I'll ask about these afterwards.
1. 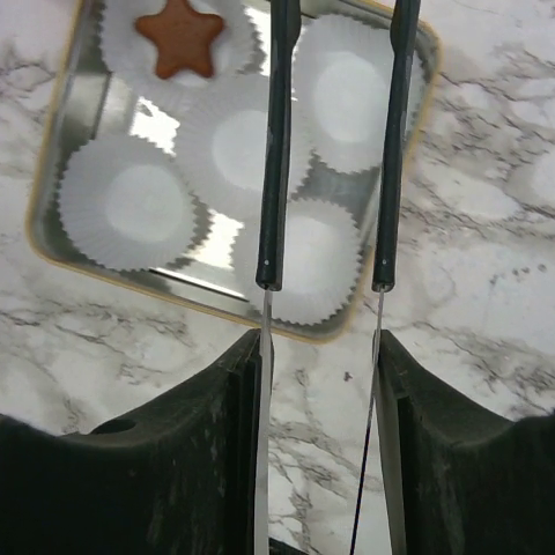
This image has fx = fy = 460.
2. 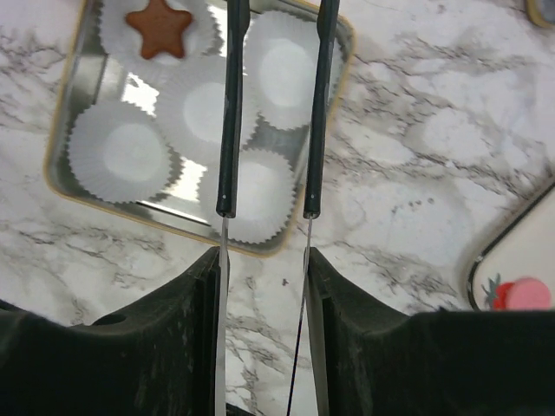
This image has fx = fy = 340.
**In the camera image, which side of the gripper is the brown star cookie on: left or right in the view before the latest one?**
left

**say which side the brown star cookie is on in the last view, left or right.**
left

